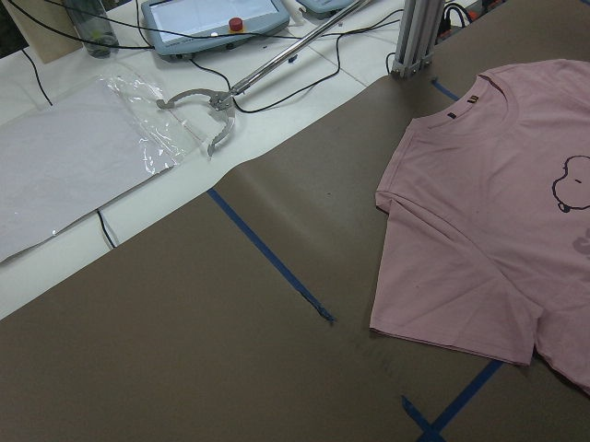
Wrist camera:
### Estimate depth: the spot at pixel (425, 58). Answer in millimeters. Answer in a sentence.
Relative to the camera, the spot at pixel (425, 58) sits at a depth of 702 millimeters.

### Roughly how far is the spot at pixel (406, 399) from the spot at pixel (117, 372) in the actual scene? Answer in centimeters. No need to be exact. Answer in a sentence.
Between the spot at pixel (406, 399) and the spot at pixel (117, 372), the distance is 31 centimeters.

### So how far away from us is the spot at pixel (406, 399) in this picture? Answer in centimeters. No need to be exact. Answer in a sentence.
The depth of the spot at pixel (406, 399) is 45 centimeters.

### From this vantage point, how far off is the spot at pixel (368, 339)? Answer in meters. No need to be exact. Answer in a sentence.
From the lens, the spot at pixel (368, 339) is about 0.48 meters away.

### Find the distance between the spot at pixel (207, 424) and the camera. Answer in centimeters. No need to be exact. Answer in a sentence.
The z-distance from the camera to the spot at pixel (207, 424) is 44 centimeters.

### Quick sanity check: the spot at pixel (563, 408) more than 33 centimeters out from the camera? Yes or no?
yes

